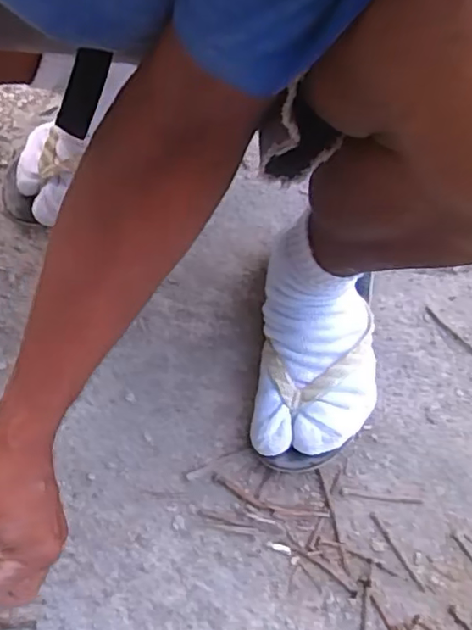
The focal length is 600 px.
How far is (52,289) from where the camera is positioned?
1.145ft

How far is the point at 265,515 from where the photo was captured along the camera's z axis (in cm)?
52.6

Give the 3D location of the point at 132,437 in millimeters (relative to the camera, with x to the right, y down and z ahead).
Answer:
(-96, 114, 545)

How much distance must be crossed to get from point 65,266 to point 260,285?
30.8 cm

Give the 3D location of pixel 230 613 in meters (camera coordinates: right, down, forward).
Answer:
(-0.006, 0.248, 0.490)

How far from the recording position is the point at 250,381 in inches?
22.87

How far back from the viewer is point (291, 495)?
0.536m

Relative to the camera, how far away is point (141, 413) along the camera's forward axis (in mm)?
557

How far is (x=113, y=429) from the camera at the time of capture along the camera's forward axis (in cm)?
54.7

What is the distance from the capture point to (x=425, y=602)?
505mm

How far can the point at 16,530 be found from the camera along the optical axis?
1.161 ft

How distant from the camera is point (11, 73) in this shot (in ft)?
1.767

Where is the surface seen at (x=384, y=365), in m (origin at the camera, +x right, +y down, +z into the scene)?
(0.146, 0.052, 0.601)

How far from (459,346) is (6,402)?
44.1 cm

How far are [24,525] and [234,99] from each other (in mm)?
270
